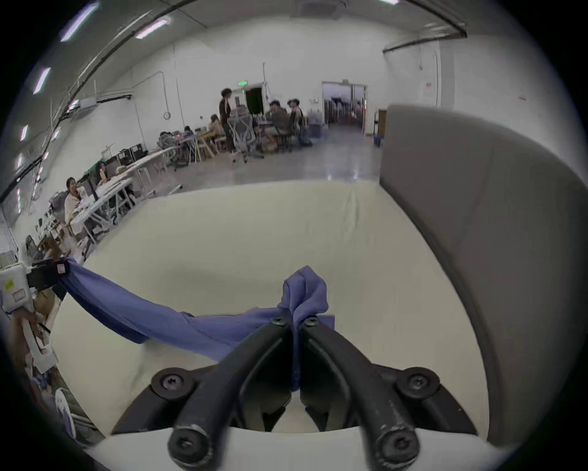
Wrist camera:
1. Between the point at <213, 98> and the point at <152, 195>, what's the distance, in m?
4.82
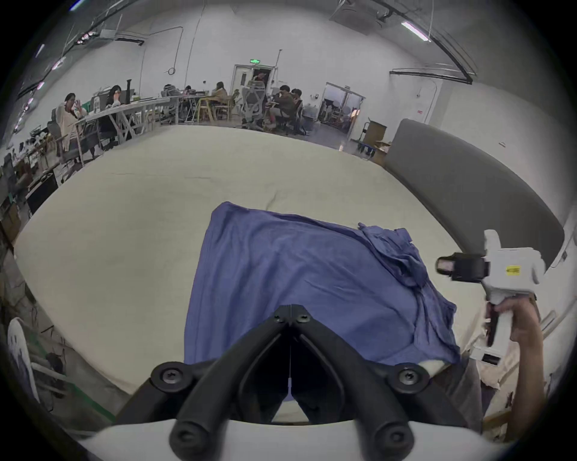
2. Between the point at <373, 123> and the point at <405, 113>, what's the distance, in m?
3.44
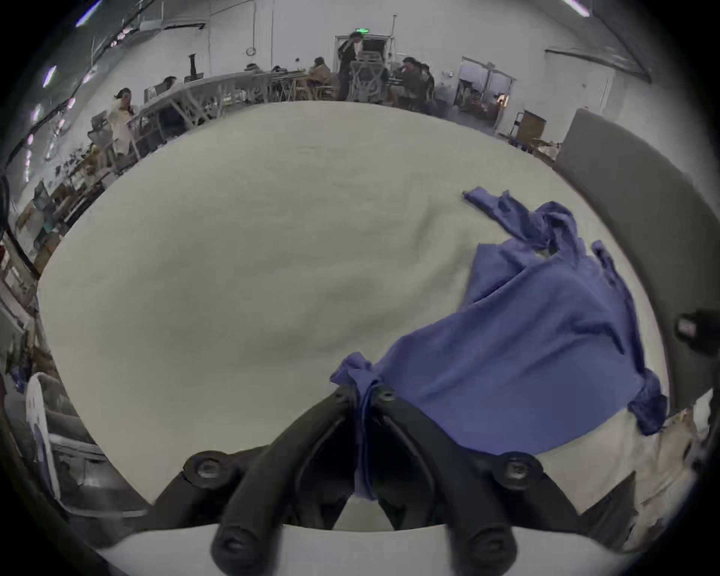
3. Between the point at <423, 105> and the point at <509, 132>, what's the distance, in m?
3.85
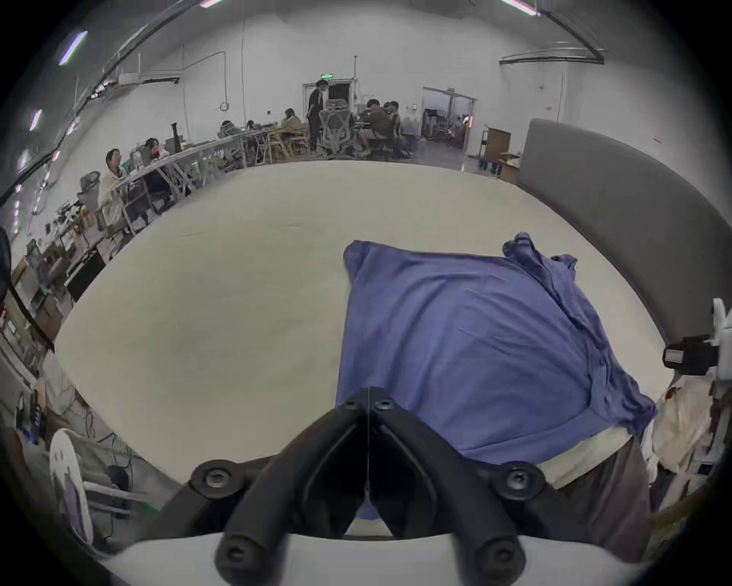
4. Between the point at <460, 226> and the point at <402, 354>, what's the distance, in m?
0.43
